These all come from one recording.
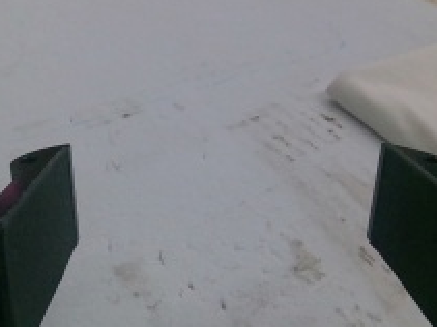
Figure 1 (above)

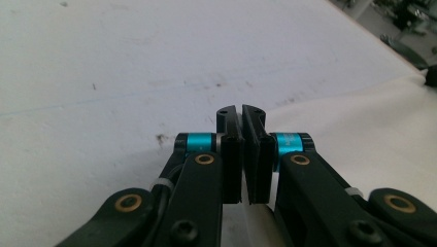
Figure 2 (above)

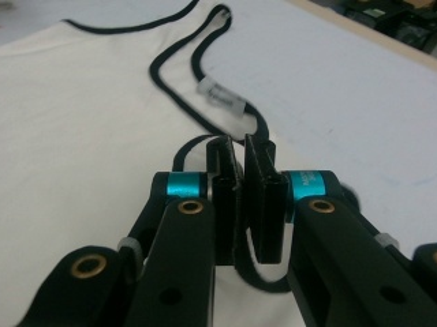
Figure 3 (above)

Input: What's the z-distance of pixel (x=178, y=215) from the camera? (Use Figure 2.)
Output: Approximately 52 millimeters.
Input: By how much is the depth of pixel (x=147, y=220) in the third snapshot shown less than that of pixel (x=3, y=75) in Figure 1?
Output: 166 millimeters.
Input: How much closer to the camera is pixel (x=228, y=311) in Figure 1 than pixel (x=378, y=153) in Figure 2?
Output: 44 millimeters.
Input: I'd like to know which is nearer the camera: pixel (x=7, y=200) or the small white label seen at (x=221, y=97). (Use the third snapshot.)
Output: Pixel (x=7, y=200).
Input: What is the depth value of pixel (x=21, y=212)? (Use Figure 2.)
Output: Approximately 97 millimeters.
